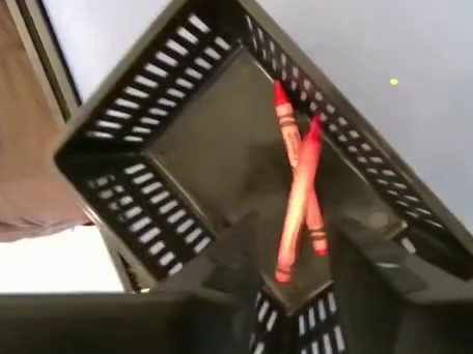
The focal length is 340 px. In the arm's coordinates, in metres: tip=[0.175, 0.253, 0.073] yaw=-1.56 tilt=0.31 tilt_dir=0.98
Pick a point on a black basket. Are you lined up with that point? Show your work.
Black basket: pixel (142, 180)
Spot straight below the gripper: (317, 183)
Offset right in the image ≈ -0.091 m
Offset up in the image ≈ -0.002 m
Image right, in the arm's axes = (cos(yaw), sin(yaw)) = (cos(-1.56), sin(-1.56)) = (0.011, -1.000)
Image up, in the arm's axes = (-sin(yaw), cos(yaw)) = (1.000, 0.011)
Move = offset right × image right + offset up × image up = -0.091 × (0.011, -1.000) + (-0.002) × (1.000, 0.011) = (-0.003, 0.091) m
New position = tip + move = (0.175, 0.253) + (-0.003, 0.091) = (0.172, 0.344) m
Length of the move = √((-0.003)² + 0.091²) = 0.091 m
Lined up (within 0.02 m)? 0.091 ≥ 0.02, so no
